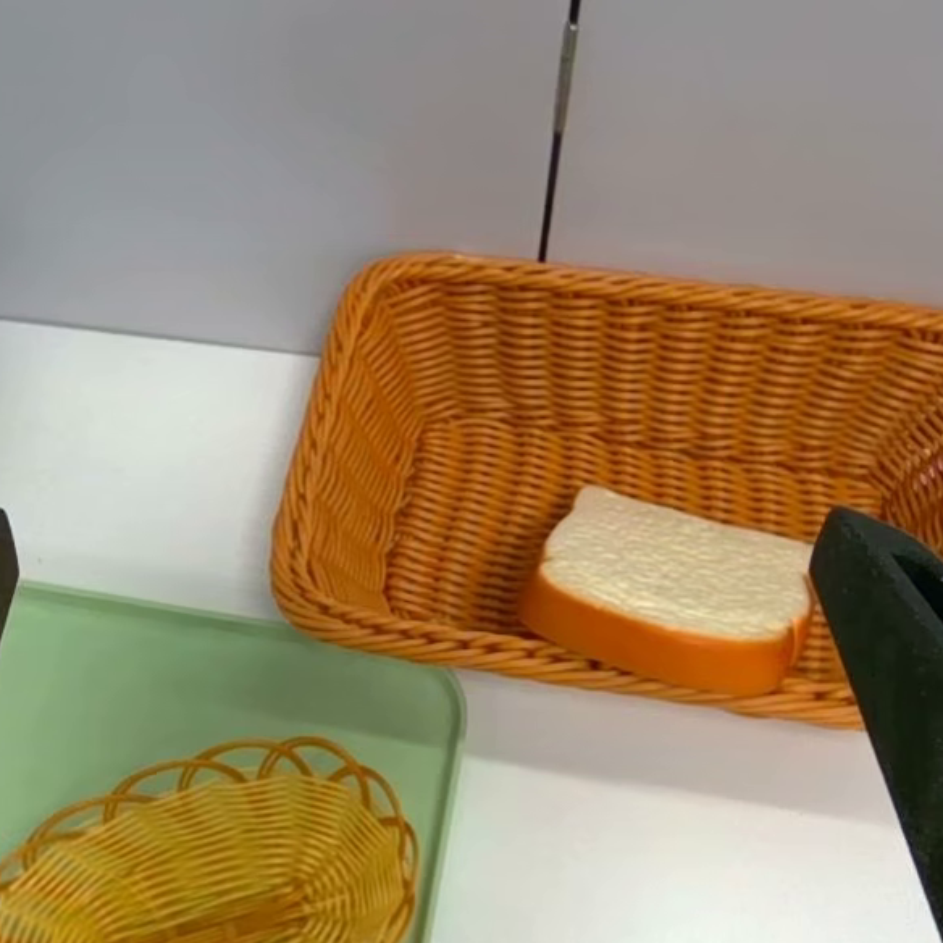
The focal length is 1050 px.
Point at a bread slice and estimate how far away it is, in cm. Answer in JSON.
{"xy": [667, 591], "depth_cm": 39.3}
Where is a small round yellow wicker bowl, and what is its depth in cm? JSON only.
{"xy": [186, 922], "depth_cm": 42.6}
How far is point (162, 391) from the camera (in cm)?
57.6
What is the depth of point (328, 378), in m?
0.463
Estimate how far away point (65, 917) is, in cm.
42.2
